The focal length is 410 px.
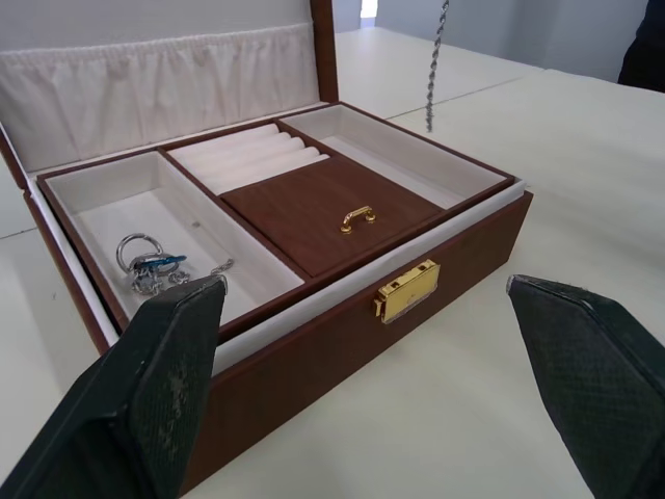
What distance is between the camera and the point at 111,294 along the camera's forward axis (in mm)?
144

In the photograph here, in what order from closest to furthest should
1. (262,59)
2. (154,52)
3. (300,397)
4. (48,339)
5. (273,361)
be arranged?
(273,361), (300,397), (48,339), (154,52), (262,59)

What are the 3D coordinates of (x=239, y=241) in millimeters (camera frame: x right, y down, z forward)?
(-41, -3, 183)

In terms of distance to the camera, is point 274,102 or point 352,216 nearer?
point 352,216

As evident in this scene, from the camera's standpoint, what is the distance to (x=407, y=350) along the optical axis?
0.20m

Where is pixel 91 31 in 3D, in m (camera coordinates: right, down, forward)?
(-0.136, -0.122, 0.229)

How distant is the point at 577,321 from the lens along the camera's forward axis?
7.3cm

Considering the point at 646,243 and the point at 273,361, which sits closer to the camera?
the point at 273,361

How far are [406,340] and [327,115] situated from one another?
185 millimetres

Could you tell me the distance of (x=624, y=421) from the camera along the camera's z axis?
0.205 ft

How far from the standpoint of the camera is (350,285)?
158mm

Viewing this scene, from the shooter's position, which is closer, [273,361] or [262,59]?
[273,361]

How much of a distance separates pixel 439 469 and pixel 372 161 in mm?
210

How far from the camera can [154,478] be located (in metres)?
0.06

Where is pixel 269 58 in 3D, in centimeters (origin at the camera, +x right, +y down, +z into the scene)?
(-4.6, -13.8, 29.7)

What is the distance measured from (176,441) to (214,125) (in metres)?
0.25

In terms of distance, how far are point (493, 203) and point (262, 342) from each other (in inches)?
5.52

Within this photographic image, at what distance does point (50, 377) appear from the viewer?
7.18 inches

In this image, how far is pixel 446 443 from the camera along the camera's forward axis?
16.5cm

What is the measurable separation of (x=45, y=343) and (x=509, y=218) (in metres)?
0.25

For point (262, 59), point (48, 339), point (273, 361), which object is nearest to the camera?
point (273, 361)

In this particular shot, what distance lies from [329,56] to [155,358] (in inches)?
12.02

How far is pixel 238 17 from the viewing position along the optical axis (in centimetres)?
27.7
